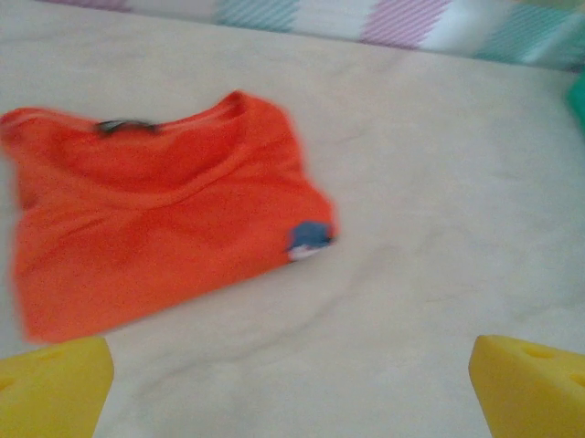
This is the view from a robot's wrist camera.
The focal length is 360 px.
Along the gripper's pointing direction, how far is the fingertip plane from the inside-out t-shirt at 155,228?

Approximately 168 millimeters

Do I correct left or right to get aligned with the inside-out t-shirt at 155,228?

Left

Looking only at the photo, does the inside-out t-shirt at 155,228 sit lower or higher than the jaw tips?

Higher

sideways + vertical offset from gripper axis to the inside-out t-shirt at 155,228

98 millimeters to the left / 50 millimeters down

